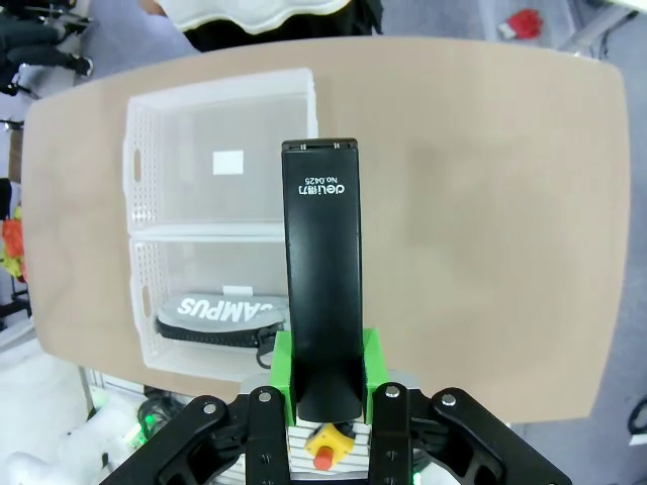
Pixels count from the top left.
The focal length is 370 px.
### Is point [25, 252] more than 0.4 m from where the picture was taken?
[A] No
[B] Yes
B

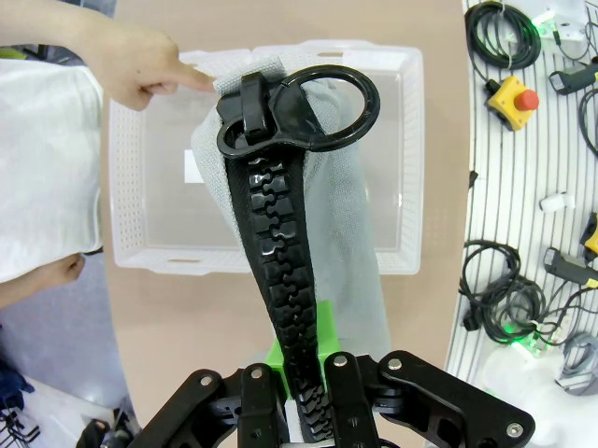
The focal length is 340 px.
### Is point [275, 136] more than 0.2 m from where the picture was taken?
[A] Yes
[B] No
B

